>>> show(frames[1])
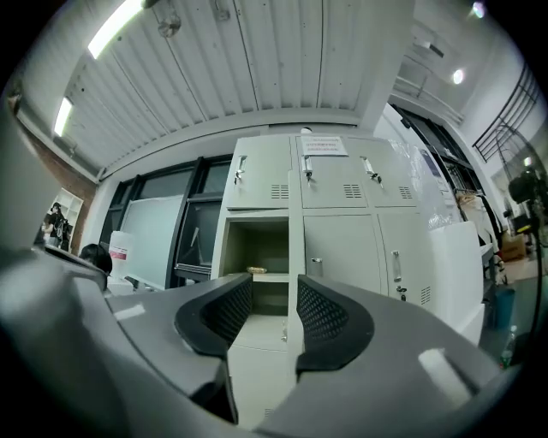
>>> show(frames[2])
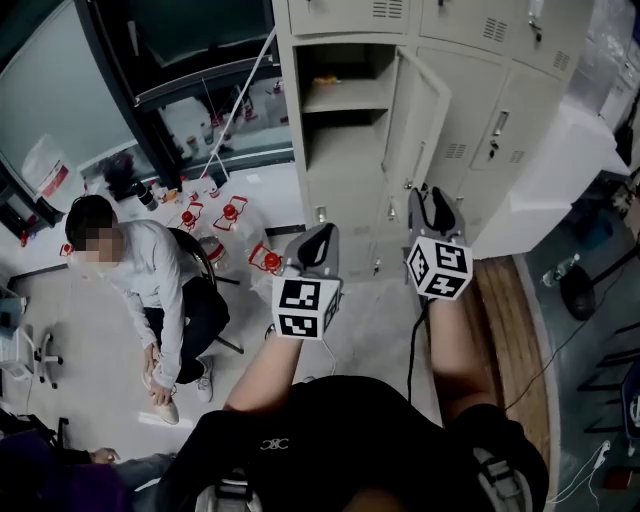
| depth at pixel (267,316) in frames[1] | 53.9 centimeters. |
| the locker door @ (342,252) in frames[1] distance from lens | 38.6 centimeters. |
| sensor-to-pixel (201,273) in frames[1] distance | 107.5 centimeters. |
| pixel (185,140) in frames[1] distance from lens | 142.9 centimeters. |
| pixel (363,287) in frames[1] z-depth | 33.5 centimeters. |
